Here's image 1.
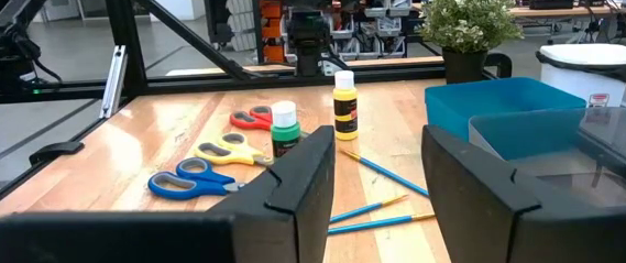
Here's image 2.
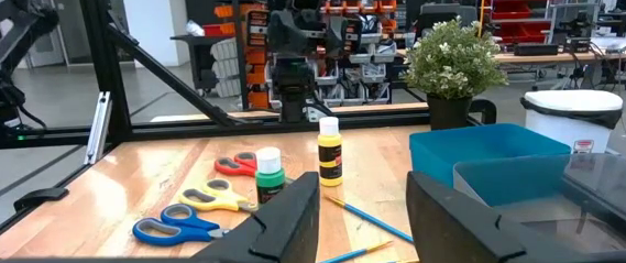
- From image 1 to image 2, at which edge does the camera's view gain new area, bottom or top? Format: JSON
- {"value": "top"}
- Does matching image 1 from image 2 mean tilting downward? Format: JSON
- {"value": "yes"}
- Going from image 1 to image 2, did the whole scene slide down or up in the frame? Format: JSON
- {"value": "down"}
